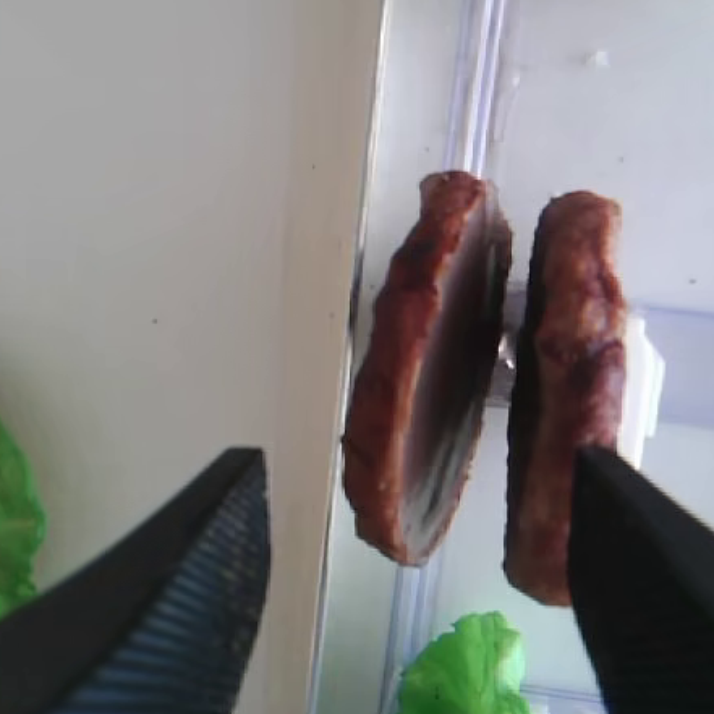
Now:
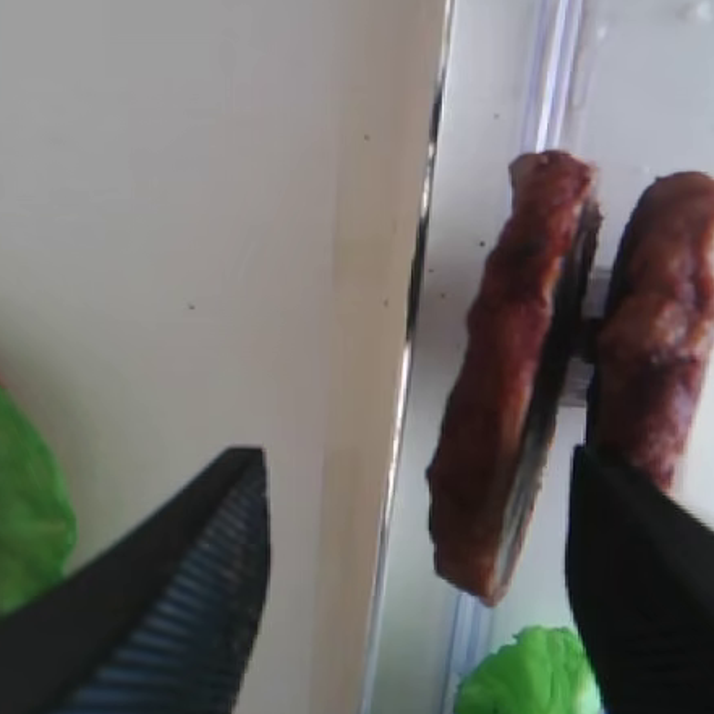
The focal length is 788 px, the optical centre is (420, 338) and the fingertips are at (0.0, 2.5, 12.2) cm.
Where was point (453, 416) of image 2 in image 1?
[360, 386]
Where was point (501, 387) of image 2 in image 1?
[397, 360]
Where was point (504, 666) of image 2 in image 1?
[443, 652]
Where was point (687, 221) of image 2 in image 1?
[582, 230]
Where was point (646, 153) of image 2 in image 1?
[554, 177]
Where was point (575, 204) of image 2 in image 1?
[466, 212]
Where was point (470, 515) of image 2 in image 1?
[374, 471]
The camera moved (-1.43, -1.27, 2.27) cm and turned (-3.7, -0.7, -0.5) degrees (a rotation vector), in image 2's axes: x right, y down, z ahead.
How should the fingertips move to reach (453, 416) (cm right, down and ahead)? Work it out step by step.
Same point in image 1: (360, 386)
Lens distortion: small
Without the rotation = (360, 386) rotated by (3.7, 0.7, 0.5) degrees = (370, 335)
Parallax in x = 370 − 453 = -83 px
Pixels from centre = 370 − 420 = -50 px
Depth = (focal length × move right − pixels from centre × move ahead) ÷ parallax = (788 × (-1.43) − (-50) × 2.27) ÷ (-83) = (-1126.84 − (-113.5)) ÷ (-83) = -1013.34 ÷ (-83) = 12.2 cm
Right of the camera = (x − centre x) × depth ÷ focal length = (453 − 420) × 12.2 ÷ 788 = 0.5 cm
Down from the camera = (y − centre y) × depth ÷ focal length = (416 − 338) × 12.2 ÷ 788 = 1.2 cm
From the fingertips = (right, down, depth) − fingertips = (0.5, 1.2, 12.2) − (0.0, 2.5, 12.2) = (0.5, -1.3, 0.0) cm
Would closing now pinch that exact spot? maybe
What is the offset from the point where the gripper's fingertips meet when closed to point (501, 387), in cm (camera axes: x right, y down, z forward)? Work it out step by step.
Same point in image 1: (397, 360)
Lens distortion: small
Without the rotation = (397, 360) rotated by (3.7, 0.7, 0.5) degrees = (407, 309)
Parallax in x = 407 − 501 = -94 px
Pixels from centre = 407 − 420 = -13 px
Depth = (focal length × move right − pixels from centre × move ahead) ÷ parallax = (788 × (-1.43) − (-13) × 2.27) ÷ (-94) = (-1126.84 − (-29.51)) ÷ (-94) = -1097.33 ÷ (-94) = 11.7 cm
Right of the camera = (x − centre x) × depth ÷ focal length = (501 − 420) × 11.7 ÷ 788 = 1.2 cm
Down from the camera = (y − centre y) × depth ÷ focal length = (387 − 338) × 11.7 ÷ 788 = 0.7 cm
From the fingertips = (right, down, depth) − fingertips = (1.2, 0.7, 11.7) − (0.0, 2.5, 12.2) = (1.2, -1.8, -0.5) cm
Would closing now pinch that exact spot? no
